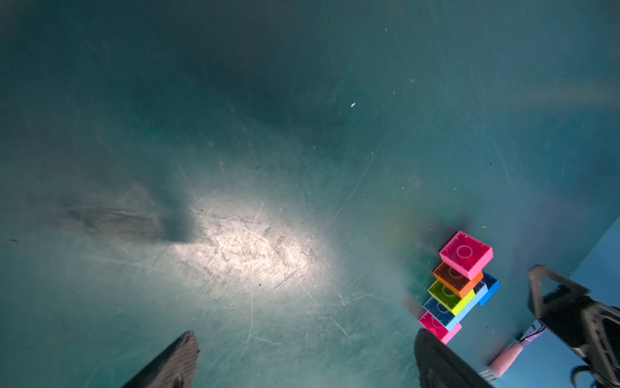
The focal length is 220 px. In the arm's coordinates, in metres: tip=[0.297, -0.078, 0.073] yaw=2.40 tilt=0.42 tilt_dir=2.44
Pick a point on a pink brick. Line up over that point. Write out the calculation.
Pink brick: pixel (466, 253)
Going straight down, the gripper lands at: (271, 247)
Offset right in the picture ≈ 0.187 m
Offset up in the picture ≈ -0.050 m
Picture right, in the arm's axes = (cos(yaw), sin(yaw)) = (cos(2.40), sin(2.40)) = (-0.737, 0.675)
Picture up, in the arm's axes = (-sin(yaw), cos(yaw)) = (-0.675, -0.737)
Move = offset right × picture right + offset up × picture up = 0.187 × (-0.737, 0.675) + (-0.050) × (-0.675, -0.737) = (-0.104, 0.163) m
Goal = tip + move = (0.297, -0.078) + (-0.104, 0.163) = (0.193, 0.085) m
Distance to move = √((-0.104)² + 0.163²) = 0.193 m
Lined up before moving (within 0.02 m)? 0.193 ≥ 0.02, so no
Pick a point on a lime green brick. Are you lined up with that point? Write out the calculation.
Lime green brick: pixel (442, 294)
Going straight down, the gripper lands at: (271, 247)
Offset right in the picture ≈ 0.184 m
Offset up in the picture ≈ -0.106 m
Picture right, in the arm's axes = (cos(yaw), sin(yaw)) = (cos(2.40), sin(2.40)) = (-0.737, 0.675)
Picture up, in the arm's axes = (-sin(yaw), cos(yaw)) = (-0.675, -0.737)
Move = offset right × picture right + offset up × picture up = 0.184 × (-0.737, 0.675) + (-0.106) × (-0.675, -0.737) = (-0.064, 0.202) m
Goal = tip + move = (0.297, -0.078) + (-0.064, 0.202) = (0.233, 0.124) m
Distance to move = √((-0.064)² + 0.202²) = 0.212 m
Lined up (within 0.02 m)? 0.212 ≥ 0.02, so no
